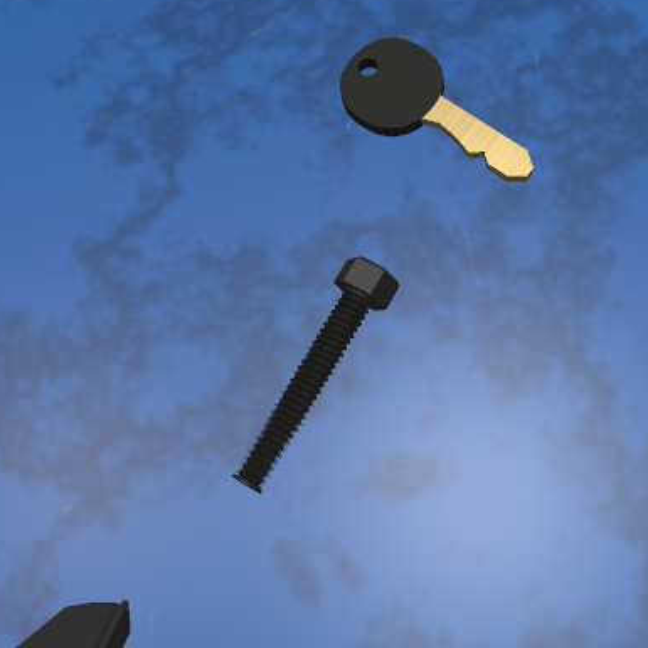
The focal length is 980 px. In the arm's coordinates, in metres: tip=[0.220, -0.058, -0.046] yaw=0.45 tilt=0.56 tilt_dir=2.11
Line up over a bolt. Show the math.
Bolt: at (320, 362)
Spot straight below the gripper: (477, 615)
Gap right in the picture ≈ -0.025 m
Gap up in the picture ≈ 0.041 m
Picture right, in the arm's axes = (cos(yaw), sin(yaw)) = (cos(0.45), sin(0.45)) = (0.900, 0.435)
Picture up, in the arm's axes = (-sin(yaw), cos(yaw)) = (-0.435, 0.900)
Move = gap right × picture right + gap up × picture up = -0.025 × (0.900, 0.435) + 0.041 × (-0.435, 0.900) = (-0.040, 0.026) m
Target = tip + move = (0.220, -0.058) + (-0.040, 0.026) = (0.180, -0.032) m
Distance to move = √((-0.040)² + 0.026²) = 0.048 m
Lined up before the move (within 0.02 m)? 0.048 ≥ 0.02, so no
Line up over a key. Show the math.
Key: at (419, 103)
Spot straight below the gripper: (477, 615)
Gap right in the picture ≈ -0.006 m
Gap up in the picture ≈ 0.092 m
Picture right, in the arm's axes = (cos(yaw), sin(yaw)) = (cos(0.45), sin(0.45)) = (0.900, 0.435)
Picture up, in the arm's axes = (-sin(yaw), cos(yaw)) = (-0.435, 0.900)
Move = gap right × picture right + gap up × picture up = -0.006 × (0.900, 0.435) + 0.092 × (-0.435, 0.900) = (-0.045, 0.080) m
Target = tip + move = (0.220, -0.058) + (-0.045, 0.080) = (0.175, 0.022) m
Distance to move = √((-0.045)² + 0.080²) = 0.092 m
Lined up before the move (within 0.02 m)? 0.092 ≥ 0.02, so no
